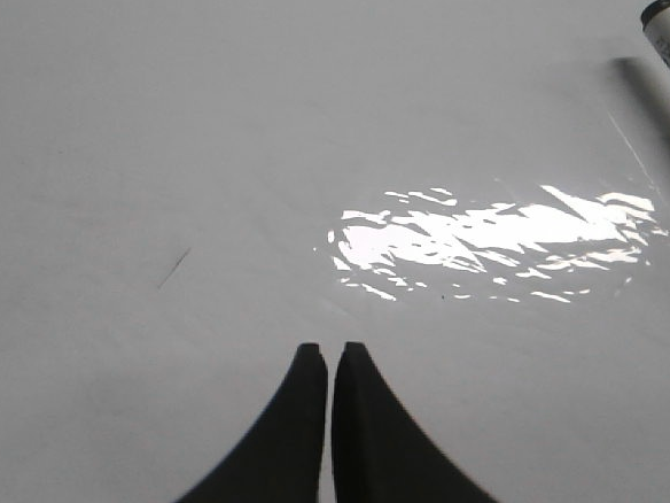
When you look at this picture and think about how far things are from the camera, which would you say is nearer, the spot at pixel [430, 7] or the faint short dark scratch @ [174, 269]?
The faint short dark scratch @ [174, 269]

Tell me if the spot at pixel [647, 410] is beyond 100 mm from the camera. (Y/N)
Y

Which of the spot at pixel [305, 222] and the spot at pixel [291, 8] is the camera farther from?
The spot at pixel [291, 8]

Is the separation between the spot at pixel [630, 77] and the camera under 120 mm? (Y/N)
N

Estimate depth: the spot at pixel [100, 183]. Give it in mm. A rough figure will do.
About 210 mm

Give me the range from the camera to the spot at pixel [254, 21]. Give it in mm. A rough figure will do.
About 246 mm

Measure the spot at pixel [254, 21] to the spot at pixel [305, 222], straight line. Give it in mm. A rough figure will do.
About 102 mm

